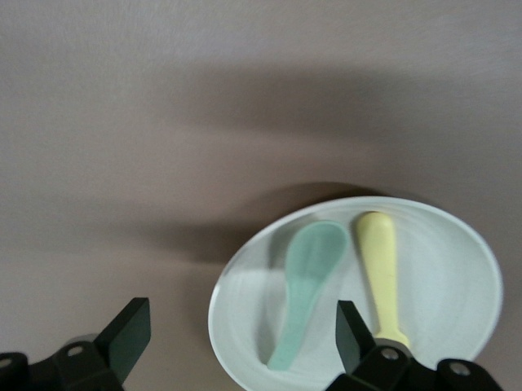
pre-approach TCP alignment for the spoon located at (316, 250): Right: 45 millimeters; up: 24 millimeters
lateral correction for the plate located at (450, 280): Right
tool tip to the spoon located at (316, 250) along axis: 48 millimeters
